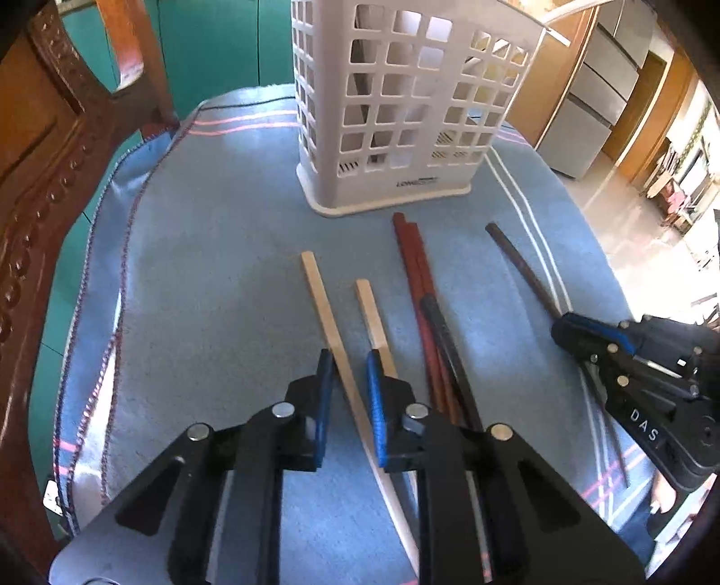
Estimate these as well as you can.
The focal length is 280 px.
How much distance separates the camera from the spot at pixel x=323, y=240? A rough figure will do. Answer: 16 cm.
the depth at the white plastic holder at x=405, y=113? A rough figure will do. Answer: 12 cm.
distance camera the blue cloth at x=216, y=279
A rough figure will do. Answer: 14 cm.
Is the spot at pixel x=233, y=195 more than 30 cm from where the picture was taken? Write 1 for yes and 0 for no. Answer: 0
